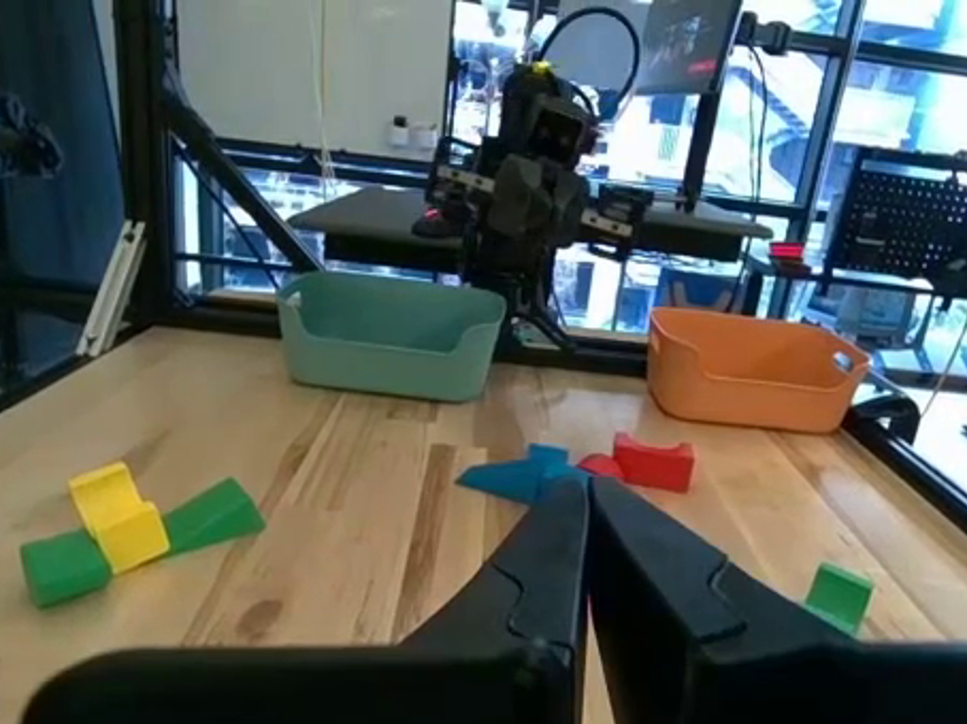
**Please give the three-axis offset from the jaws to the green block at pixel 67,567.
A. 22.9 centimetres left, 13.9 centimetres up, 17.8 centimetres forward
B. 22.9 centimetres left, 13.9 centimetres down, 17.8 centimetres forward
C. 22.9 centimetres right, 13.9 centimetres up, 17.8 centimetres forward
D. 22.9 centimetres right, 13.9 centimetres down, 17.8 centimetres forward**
B

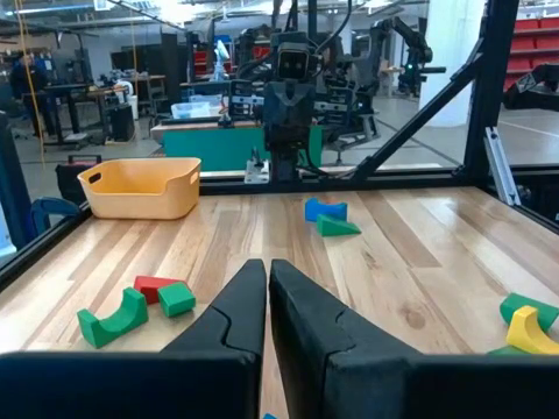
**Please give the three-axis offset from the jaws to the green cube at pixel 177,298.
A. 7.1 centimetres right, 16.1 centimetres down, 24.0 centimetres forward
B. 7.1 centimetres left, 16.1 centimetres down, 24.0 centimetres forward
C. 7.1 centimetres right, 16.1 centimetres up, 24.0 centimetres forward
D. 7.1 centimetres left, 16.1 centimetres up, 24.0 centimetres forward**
B

